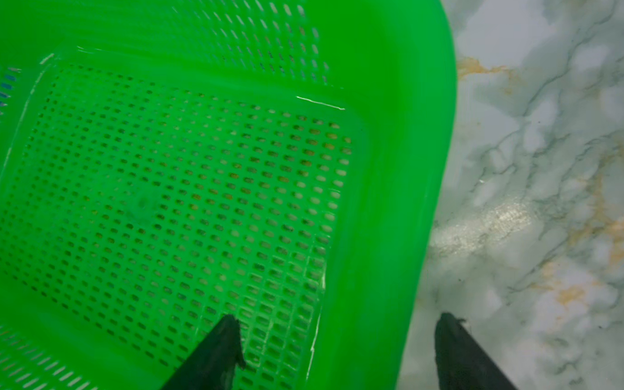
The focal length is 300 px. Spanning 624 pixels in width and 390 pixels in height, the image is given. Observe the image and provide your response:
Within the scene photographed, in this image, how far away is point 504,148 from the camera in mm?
167

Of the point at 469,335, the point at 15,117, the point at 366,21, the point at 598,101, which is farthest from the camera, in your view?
the point at 15,117

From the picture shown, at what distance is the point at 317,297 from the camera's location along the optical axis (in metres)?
0.18

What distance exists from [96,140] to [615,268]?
33.4cm

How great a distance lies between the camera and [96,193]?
0.751 feet

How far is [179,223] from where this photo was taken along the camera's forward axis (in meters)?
0.21

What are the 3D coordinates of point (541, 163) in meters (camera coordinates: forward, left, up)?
(0.161, -0.127, 0.017)

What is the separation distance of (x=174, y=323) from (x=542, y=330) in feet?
0.68

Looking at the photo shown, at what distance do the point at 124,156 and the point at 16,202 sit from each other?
0.10 metres

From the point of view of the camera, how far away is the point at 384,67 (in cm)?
11.4

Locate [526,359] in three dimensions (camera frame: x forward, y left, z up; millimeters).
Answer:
(158, -110, -78)

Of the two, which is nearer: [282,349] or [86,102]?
[282,349]

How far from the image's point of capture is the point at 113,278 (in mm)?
218

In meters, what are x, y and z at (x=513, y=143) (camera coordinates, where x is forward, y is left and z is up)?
(0.165, -0.115, 0.028)

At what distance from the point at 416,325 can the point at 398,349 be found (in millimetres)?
84

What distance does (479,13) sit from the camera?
17.4 cm

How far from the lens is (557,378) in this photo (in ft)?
0.51

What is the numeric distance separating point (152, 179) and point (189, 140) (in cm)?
3.7

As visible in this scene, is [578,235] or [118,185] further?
[118,185]

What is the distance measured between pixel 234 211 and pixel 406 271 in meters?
0.13

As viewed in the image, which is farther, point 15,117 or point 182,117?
point 15,117

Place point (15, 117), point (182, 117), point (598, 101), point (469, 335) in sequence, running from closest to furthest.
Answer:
point (469, 335), point (598, 101), point (182, 117), point (15, 117)

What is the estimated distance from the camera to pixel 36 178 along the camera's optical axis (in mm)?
246
